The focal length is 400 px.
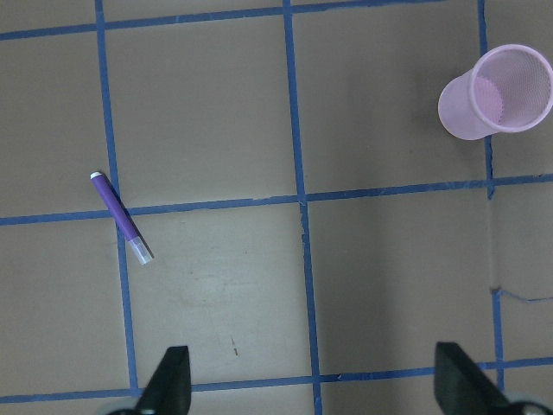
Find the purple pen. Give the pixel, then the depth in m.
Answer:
(119,217), 0.521 m

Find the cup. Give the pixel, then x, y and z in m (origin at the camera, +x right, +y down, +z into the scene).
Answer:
(494, 92), at (0.273, -0.148, 0.506)

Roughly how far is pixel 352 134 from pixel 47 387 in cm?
53.1

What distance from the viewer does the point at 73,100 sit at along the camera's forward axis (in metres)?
0.523

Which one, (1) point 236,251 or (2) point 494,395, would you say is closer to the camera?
(2) point 494,395

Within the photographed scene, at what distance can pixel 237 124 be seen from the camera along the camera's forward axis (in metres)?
0.520

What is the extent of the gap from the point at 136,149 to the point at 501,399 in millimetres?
500

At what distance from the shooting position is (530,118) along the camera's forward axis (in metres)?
0.424

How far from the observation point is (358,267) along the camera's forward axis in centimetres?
52.5

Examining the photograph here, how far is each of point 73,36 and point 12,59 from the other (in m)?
0.087

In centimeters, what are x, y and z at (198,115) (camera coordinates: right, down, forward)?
(-10.5, -12.2, 52.1)

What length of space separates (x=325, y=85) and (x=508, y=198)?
0.278 m

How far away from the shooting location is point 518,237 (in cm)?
51.8

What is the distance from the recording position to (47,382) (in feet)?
1.775

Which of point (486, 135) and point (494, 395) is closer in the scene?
point (494, 395)

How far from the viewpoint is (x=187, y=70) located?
518 mm

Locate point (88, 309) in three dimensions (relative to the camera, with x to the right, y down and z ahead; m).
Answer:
(-0.254, 0.135, 0.535)

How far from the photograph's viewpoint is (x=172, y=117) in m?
0.521

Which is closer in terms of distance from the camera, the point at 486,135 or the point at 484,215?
the point at 486,135
